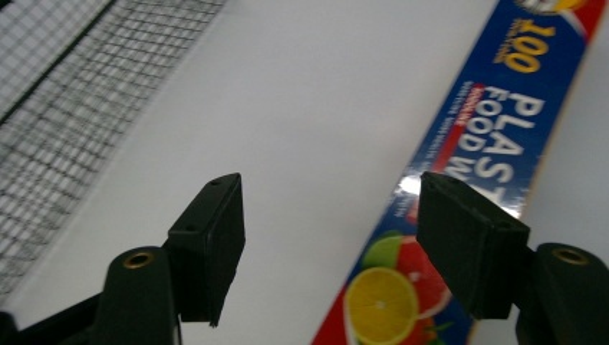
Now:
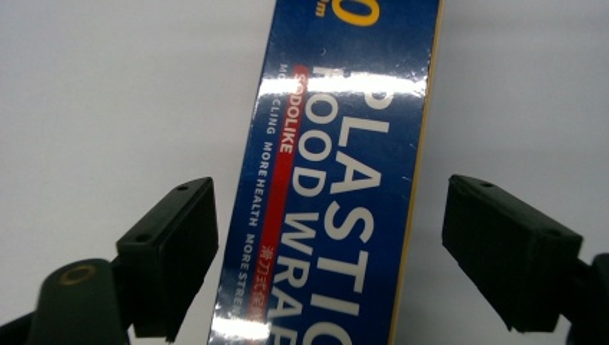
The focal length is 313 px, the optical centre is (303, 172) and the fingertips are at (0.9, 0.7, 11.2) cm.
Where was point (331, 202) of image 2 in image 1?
[484, 156]
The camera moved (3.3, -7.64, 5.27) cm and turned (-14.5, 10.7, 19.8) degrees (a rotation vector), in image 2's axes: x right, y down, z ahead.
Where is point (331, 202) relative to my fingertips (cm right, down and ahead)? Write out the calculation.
Match in image 1: (484, 156)
Lens distortion: small
With the camera's turn undone = (484, 156) rotated by (14.5, -10.7, -19.8) degrees = (394, 29)
Disparity in y = 29 - 202 = -173 px
Pixels from centre = 29 - 172 = -143 px
Depth = (focal length * move down - pixels from centre * move ahead) / disparity = (313 * (-7.64) - (-143) * 5.27) / (-173) = (-2391.32 - (-753.61)) / (-173) = -1637.71 / (-173) = 9.5 cm
Right of the camera = (x - centre x) * depth / focal length = (331 - 303) * 9.5 / 313 = 0.8 cm
Down from the camera = (y - centre y) * depth / focal length = (202 - 172) * 9.5 / 313 = 0.9 cm
From the fingertips = (right, down, depth) - fingertips = (0.8, 0.9, 9.5) - (0.9, 0.7, 11.2) = (-0.1, 0.2, -1.7) cm
Between the fingers? yes
